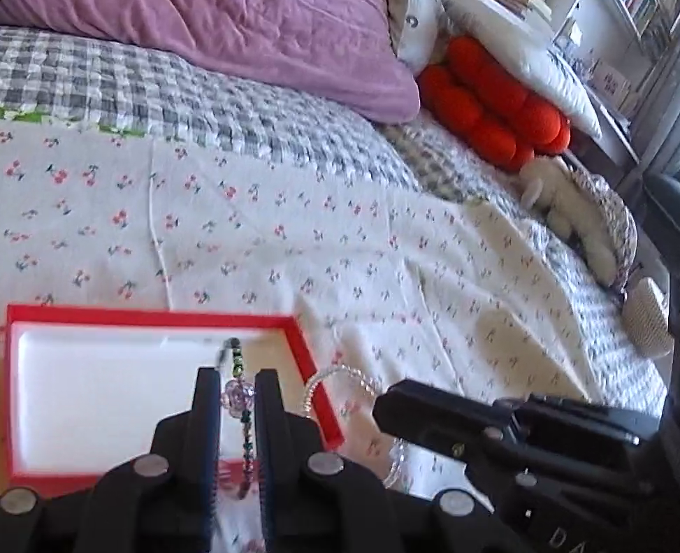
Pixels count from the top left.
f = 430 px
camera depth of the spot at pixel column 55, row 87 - 30.5 cm.
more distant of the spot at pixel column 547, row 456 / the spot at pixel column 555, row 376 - The spot at pixel column 555, row 376.
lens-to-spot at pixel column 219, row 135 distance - 41.3 cm.
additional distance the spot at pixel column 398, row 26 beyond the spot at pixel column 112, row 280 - 50.1 cm.
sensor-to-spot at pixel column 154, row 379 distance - 21.2 cm.
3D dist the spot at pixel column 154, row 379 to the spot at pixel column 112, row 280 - 9.3 cm.
